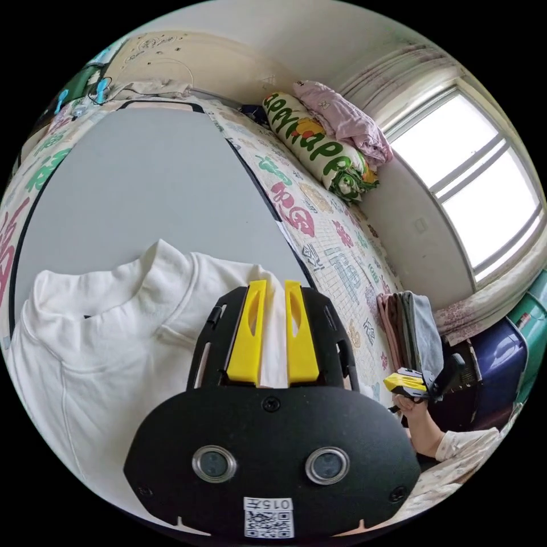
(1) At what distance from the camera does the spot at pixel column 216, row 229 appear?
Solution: 13.0 in
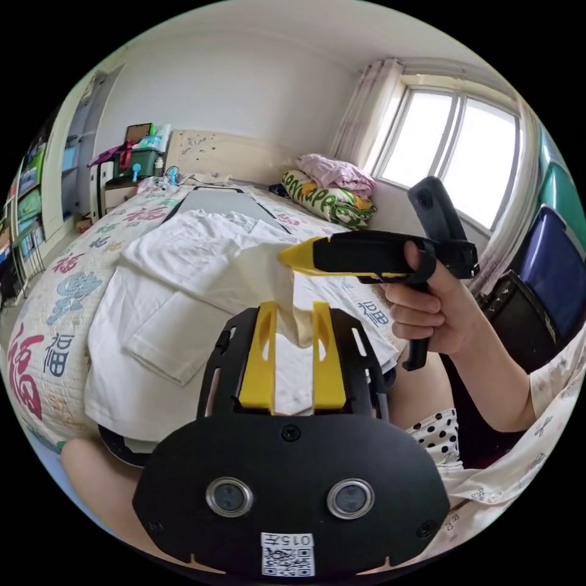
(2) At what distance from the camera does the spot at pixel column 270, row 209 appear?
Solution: 59.3 in
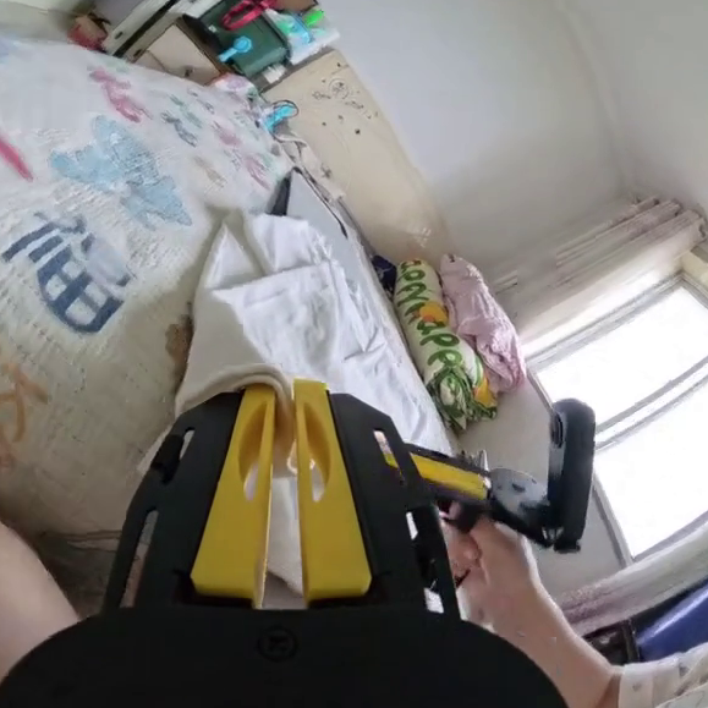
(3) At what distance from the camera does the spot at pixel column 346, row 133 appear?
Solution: 117.1 in
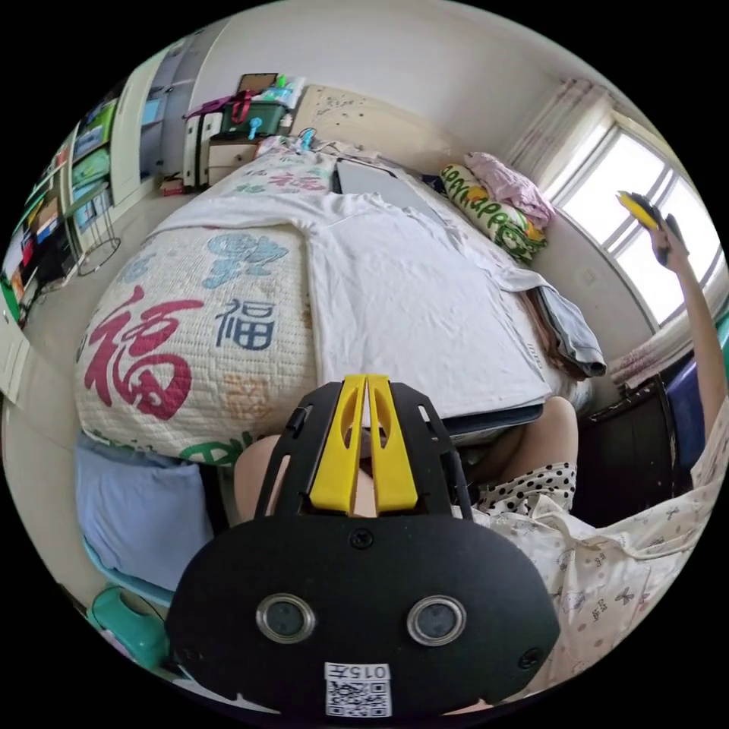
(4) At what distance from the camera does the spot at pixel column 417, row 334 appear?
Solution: 20.7 in
